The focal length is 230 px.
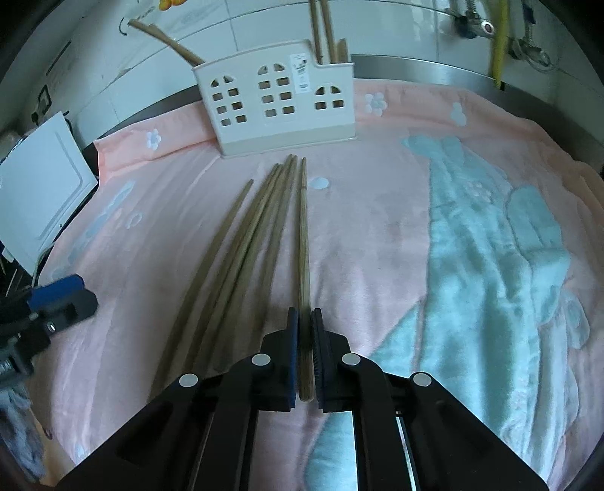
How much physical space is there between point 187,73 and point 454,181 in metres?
0.464

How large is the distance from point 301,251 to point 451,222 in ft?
0.414

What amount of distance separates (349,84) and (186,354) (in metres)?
0.318

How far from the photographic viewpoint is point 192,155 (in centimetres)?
33.6

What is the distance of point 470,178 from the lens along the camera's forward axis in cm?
20.0

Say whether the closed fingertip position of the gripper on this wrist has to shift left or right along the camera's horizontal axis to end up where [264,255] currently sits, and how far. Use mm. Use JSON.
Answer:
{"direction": "left", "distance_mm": 28}

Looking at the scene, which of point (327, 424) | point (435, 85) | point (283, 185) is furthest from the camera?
point (435, 85)

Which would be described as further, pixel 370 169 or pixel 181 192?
pixel 181 192

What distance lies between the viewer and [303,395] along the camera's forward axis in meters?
0.102

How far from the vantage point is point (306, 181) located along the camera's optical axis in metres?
0.225

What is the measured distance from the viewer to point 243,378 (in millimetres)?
68

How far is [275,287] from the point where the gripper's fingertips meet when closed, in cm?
3.2

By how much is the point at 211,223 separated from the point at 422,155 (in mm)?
254

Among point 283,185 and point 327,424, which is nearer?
point 327,424

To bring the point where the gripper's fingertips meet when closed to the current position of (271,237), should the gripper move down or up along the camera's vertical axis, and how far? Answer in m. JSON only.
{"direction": "up", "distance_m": 0.052}

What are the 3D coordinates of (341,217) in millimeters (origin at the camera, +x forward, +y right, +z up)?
(184, 32, 32)

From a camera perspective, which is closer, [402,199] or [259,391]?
[259,391]

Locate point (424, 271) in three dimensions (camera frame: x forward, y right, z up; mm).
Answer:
(140, 82, -10)

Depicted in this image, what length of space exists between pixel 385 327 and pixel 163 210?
10.29 inches

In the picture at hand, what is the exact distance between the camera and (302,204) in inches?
7.78

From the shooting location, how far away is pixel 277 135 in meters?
0.270

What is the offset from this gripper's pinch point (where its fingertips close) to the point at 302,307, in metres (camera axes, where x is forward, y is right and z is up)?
(0.005, 0.000, 0.007)

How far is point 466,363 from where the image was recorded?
0.096 m

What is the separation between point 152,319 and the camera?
14.6 cm

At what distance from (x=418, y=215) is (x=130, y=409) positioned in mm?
266

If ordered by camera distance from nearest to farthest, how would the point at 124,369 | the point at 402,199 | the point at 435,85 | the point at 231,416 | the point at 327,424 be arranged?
the point at 231,416
the point at 327,424
the point at 124,369
the point at 402,199
the point at 435,85

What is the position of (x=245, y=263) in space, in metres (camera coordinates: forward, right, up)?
(0.164, -0.040, -0.005)
